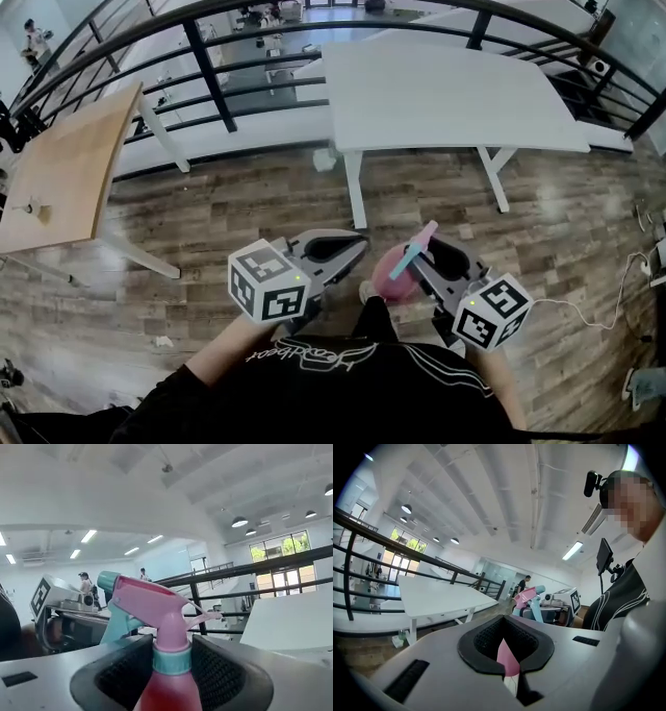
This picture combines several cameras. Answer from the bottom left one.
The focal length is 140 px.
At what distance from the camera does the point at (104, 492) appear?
The point at (104, 492) sits about 257.0 cm away.
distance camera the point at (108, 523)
It's roughly 274.8 cm from the lens.
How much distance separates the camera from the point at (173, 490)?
Approximately 416.2 cm.
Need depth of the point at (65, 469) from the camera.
186.7 cm.
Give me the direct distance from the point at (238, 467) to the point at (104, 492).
Close to 398.0 cm.
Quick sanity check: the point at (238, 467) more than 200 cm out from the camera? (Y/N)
Y
